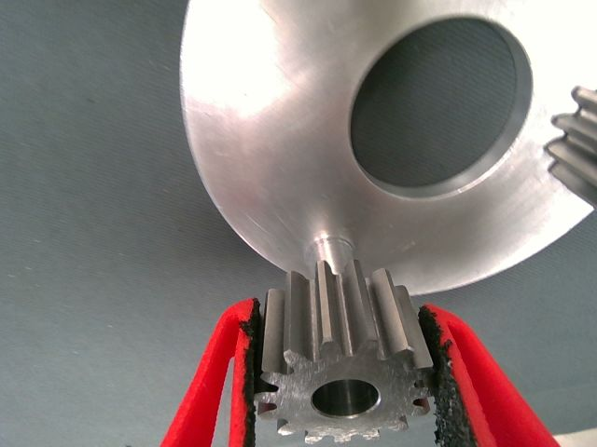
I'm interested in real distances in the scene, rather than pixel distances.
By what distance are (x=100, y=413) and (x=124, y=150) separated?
148mm

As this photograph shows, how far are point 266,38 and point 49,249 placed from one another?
10.0 cm

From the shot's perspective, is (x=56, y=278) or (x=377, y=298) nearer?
(x=377, y=298)

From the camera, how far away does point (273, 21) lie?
0.083m

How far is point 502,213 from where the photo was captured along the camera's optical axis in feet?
0.395

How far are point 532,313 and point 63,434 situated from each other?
241mm

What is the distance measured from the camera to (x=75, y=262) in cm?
12.6

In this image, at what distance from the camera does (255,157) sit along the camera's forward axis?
0.101 meters

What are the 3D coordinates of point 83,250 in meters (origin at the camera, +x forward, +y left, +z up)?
(0.123, 0.076, -0.008)

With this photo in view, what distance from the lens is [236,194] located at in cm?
10.7

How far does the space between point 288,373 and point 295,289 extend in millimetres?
20

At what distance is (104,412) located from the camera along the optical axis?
180mm

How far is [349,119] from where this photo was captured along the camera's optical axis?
98 millimetres

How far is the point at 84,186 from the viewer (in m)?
0.109

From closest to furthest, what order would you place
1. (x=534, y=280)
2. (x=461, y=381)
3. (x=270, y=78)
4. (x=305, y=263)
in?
1. (x=461, y=381)
2. (x=270, y=78)
3. (x=305, y=263)
4. (x=534, y=280)

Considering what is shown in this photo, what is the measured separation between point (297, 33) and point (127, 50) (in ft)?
0.139

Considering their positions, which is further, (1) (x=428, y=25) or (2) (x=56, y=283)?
(2) (x=56, y=283)

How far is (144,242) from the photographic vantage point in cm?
12.3

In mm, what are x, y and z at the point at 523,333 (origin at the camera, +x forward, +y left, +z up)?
(170, -103, -50)

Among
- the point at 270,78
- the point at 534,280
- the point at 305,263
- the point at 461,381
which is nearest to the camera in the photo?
the point at 461,381

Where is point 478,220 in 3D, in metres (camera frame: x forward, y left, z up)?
(0.121, -0.058, 0.002)

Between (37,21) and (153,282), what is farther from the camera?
(153,282)

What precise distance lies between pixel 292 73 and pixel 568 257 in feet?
0.426
